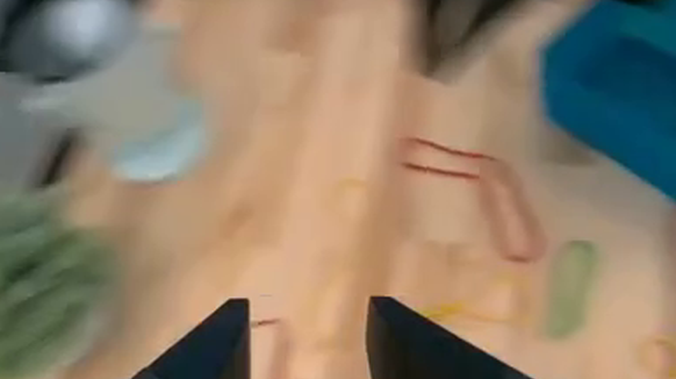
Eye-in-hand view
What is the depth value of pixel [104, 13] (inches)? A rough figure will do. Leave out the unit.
16
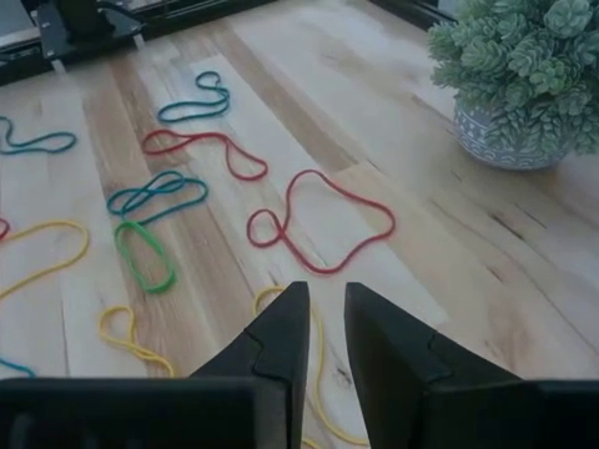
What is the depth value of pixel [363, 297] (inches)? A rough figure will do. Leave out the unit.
4
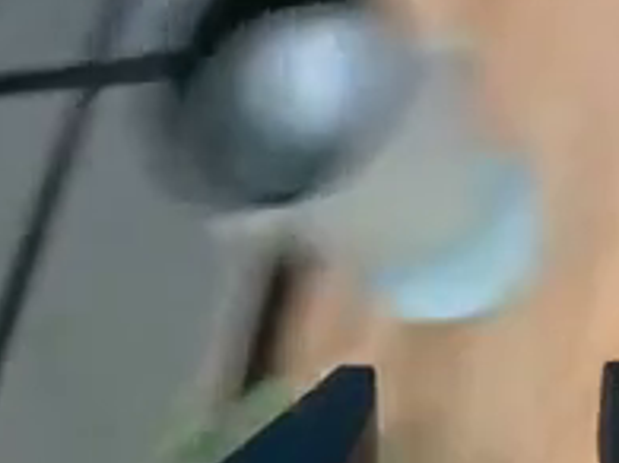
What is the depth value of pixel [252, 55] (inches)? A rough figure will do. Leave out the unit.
17
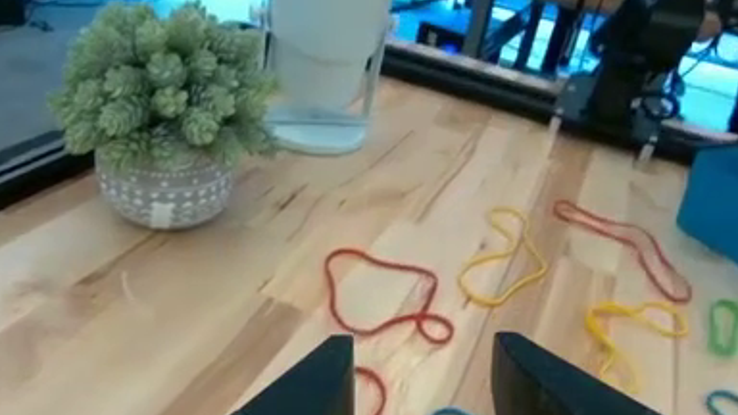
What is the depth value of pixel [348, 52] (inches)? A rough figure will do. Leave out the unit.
22
